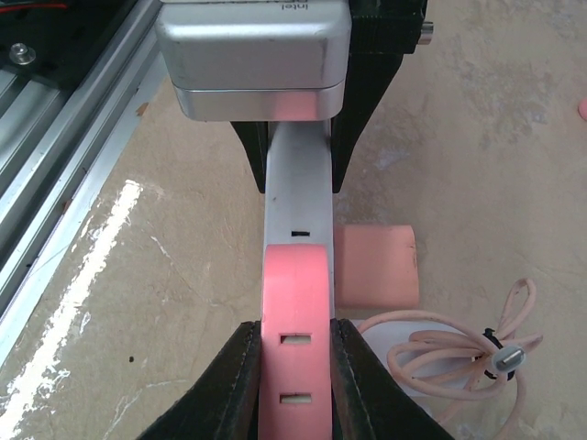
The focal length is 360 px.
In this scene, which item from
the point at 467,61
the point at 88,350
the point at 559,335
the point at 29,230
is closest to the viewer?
the point at 88,350

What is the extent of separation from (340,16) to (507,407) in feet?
0.885

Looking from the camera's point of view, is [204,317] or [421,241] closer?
[204,317]

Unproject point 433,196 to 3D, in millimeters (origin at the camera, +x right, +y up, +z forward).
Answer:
(111, 17, 285)

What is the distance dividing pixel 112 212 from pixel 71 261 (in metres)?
0.038

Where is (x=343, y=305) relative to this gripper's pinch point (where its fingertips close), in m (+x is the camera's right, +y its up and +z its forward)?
(0.024, -0.010, 0.080)

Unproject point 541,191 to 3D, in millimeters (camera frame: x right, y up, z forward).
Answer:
(217, 24, 310)

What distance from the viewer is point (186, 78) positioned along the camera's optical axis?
0.080m

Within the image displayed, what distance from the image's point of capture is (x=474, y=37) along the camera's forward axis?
0.367 m

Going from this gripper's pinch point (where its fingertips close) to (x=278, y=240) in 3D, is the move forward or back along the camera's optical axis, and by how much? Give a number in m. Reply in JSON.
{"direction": "forward", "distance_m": 0.056}

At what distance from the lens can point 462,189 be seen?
0.294 meters

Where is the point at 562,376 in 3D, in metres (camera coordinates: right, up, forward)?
(0.191, -0.113, 0.253)

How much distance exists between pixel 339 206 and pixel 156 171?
13.1 cm

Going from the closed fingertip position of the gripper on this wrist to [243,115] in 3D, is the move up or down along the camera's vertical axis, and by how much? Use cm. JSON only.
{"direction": "up", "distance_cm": 5.9}

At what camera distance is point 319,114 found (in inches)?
3.53

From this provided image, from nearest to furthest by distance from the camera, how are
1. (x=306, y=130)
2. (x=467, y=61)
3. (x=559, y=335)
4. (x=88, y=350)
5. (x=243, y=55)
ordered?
(x=243, y=55) → (x=306, y=130) → (x=88, y=350) → (x=559, y=335) → (x=467, y=61)

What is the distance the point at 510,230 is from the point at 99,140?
0.326 metres

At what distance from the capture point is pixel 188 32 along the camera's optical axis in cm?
7.1

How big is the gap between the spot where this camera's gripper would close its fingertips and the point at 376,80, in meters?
0.096

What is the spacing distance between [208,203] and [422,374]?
166mm

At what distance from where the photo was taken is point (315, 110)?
0.291ft

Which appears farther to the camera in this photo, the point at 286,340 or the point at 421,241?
the point at 421,241

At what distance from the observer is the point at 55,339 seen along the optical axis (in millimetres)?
198

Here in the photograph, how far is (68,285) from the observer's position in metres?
0.209

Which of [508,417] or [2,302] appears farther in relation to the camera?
[508,417]

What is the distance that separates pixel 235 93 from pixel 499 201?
283 mm

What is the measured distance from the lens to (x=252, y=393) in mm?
77
